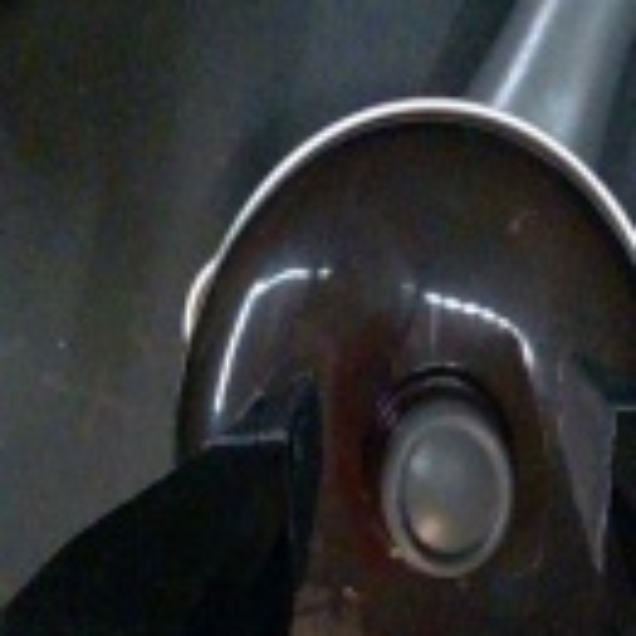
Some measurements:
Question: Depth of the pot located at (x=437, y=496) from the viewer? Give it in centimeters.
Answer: 15.5 centimeters

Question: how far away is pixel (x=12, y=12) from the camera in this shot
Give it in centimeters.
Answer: 20.3 centimeters

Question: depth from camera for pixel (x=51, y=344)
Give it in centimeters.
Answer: 21.4 centimeters

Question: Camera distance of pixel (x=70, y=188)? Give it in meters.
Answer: 0.208 meters

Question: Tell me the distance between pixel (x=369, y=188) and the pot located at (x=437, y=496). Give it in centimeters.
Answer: 5.6 centimeters

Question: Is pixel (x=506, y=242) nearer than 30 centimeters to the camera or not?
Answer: yes

